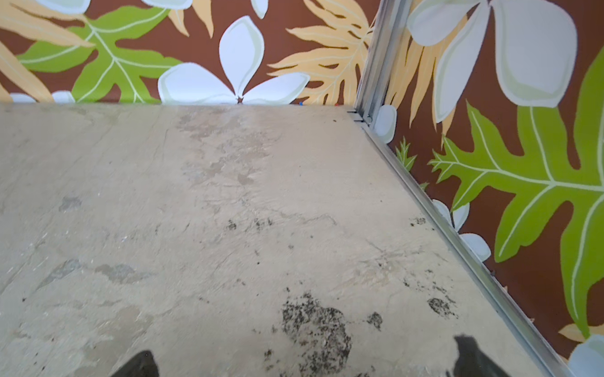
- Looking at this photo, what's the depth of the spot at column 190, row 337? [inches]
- 8.0 in
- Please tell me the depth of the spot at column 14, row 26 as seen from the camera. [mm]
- 365 mm
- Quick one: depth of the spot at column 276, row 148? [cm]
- 38.6 cm
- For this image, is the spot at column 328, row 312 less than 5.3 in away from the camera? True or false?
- false
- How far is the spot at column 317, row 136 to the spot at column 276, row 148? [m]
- 0.069 m
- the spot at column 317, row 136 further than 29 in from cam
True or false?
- false
